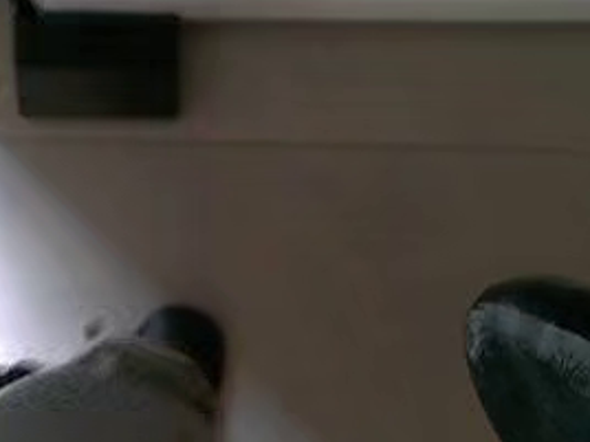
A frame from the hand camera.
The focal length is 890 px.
If I'm looking through this camera, how far away is the point at x=14, y=1?
(A) 264 millimetres
(B) 547 millimetres

(B)

closest to cam between the point at x=531, y=341 and the point at x=40, y=216?
(A) the point at x=40, y=216
(B) the point at x=531, y=341

(B)

How far does the camera sit from the point at x=529, y=315?
(A) 142 millimetres
(B) 91 millimetres

(B)

Estimate depth: the point at x=566, y=333.
(A) 54 millimetres
(B) 85 millimetres

(B)

How far into the scene is the point at x=23, y=297, counting from the camera?
(A) 598 millimetres
(B) 1293 millimetres

(A)

Depth reading at the point at x=89, y=280?
(A) 600 millimetres
(B) 327 millimetres

(A)

